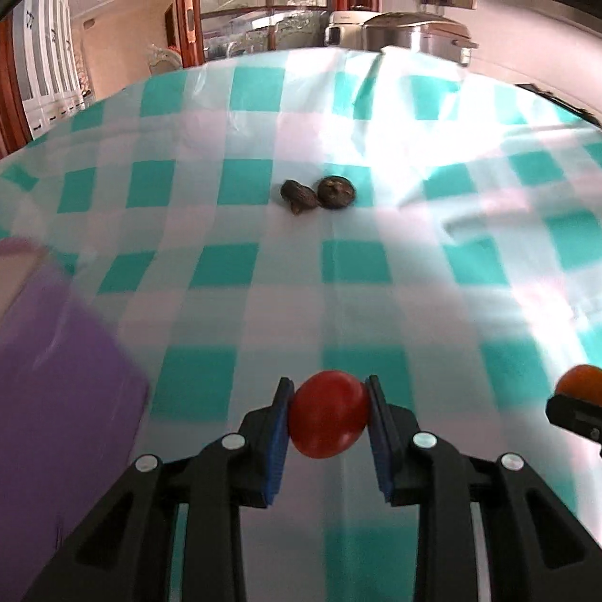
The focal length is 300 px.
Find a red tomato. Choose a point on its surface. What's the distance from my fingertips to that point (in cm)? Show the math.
Where the fingertips would meet: at (329, 391), depth ≈ 13.1 cm
Red tomato: at (327, 414), depth ≈ 10.0 cm
Forward = object depth − fingertip depth = 10.0 − 13.1 = -3.1 cm
Right of the fingertips ≈ -0.1 cm
Down from the fingertips ≈ 0.1 cm
Distance = √(forward² + right² + down²) = √((-3.1)² + (-0.1)² + 0.1²) = 3.1 cm
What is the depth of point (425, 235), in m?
0.266
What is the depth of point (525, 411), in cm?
15.9
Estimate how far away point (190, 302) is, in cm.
21.4
